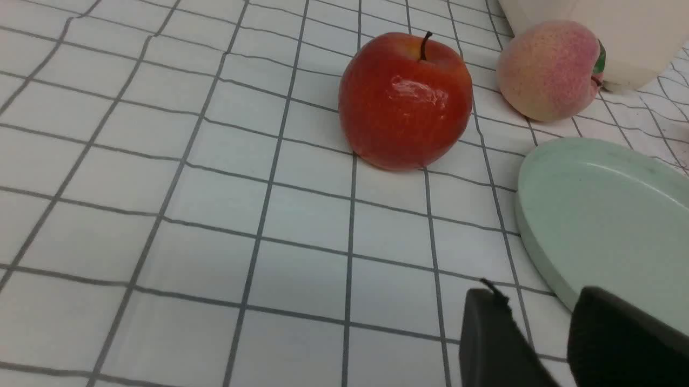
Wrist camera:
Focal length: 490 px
Can you tell me which is farther away, the spot at (496,48) or the spot at (485,138)?
Answer: The more distant is the spot at (496,48).
which is deeper the spot at (203,74) or the spot at (503,43)
Answer: The spot at (503,43) is the more distant one.
What's the camera's distance to the plate at (609,226)? Round it.
Answer: Roughly 32 cm.
